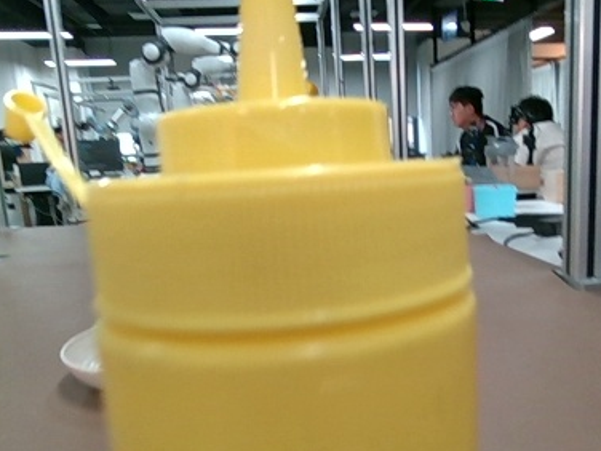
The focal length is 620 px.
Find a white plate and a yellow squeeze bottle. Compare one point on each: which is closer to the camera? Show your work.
White plate: at (79, 354), depth: about 49.6 cm
Yellow squeeze bottle: at (285, 303), depth: about 7.9 cm
Comparison: 7.9 < 49.6
Answer: yellow squeeze bottle
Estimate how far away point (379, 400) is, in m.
0.086
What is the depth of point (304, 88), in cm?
9.6
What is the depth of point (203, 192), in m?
0.077
